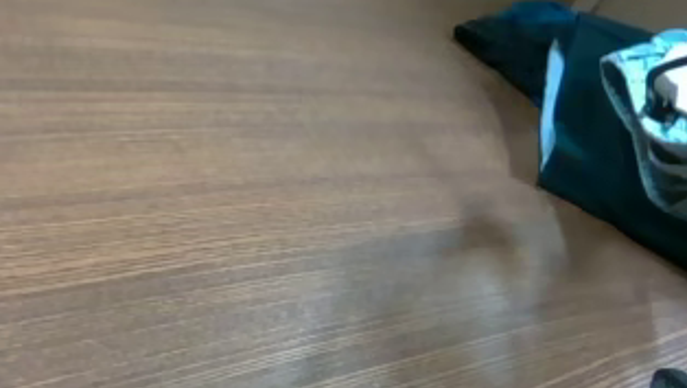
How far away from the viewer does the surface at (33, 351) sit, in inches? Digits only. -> 11
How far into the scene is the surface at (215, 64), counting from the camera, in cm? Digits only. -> 53
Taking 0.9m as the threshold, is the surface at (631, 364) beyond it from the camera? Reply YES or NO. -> NO
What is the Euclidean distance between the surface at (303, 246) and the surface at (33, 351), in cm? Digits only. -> 16
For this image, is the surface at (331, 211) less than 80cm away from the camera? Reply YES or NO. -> YES
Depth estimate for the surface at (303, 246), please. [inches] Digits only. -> 16
